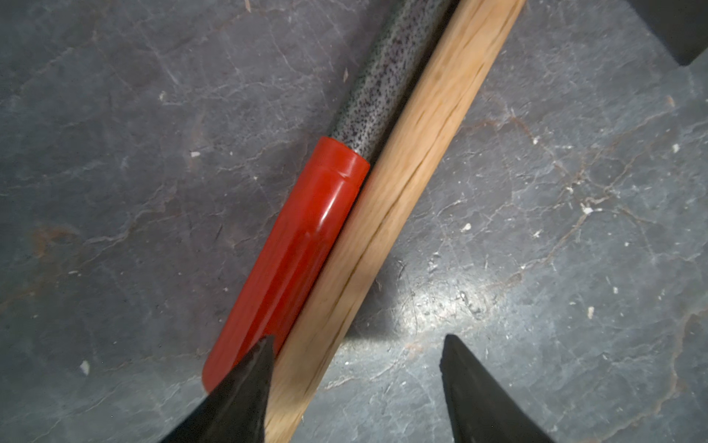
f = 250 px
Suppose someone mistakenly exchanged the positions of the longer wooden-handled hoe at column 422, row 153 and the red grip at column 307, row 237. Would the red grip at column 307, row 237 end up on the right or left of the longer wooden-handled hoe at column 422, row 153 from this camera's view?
right

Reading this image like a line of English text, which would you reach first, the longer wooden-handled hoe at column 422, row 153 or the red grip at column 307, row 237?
the red grip

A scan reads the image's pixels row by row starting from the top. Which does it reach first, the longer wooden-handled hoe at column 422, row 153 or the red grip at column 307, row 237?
the longer wooden-handled hoe

